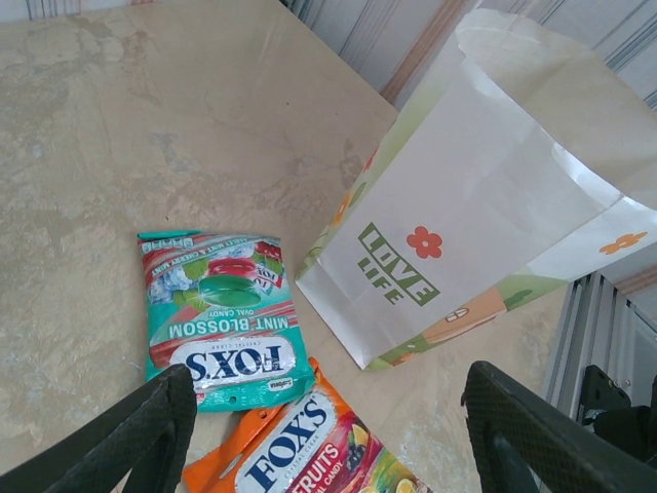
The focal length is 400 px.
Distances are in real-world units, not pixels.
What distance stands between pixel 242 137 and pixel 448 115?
0.301m

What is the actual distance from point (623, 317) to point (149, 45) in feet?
2.640

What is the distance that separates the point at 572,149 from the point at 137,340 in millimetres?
410

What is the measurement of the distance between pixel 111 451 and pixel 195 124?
43.9cm

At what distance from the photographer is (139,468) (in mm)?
80

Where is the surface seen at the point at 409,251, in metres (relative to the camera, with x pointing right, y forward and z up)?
(0.062, 0.291, -0.005)

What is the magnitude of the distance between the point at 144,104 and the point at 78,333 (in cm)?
26.1

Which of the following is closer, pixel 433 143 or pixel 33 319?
pixel 433 143

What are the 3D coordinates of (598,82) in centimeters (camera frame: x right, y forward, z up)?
(23.2, 33.4, 13.6)

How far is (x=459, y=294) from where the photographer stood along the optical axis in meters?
0.283

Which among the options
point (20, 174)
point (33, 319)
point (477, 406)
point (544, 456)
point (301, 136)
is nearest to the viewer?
point (544, 456)

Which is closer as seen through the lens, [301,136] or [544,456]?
[544,456]

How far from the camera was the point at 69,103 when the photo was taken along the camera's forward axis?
395 millimetres

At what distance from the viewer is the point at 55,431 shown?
0.862ft

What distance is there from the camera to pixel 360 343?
0.377m

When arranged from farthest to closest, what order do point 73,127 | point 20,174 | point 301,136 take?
point 301,136, point 73,127, point 20,174

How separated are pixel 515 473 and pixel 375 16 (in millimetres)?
729

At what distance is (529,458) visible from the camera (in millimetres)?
69

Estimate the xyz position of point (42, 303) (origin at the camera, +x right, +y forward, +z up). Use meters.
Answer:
(-0.211, 0.297, -0.045)

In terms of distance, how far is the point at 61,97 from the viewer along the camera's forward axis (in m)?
0.394

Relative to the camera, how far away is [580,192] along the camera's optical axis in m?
0.208

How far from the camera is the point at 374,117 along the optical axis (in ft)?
2.040
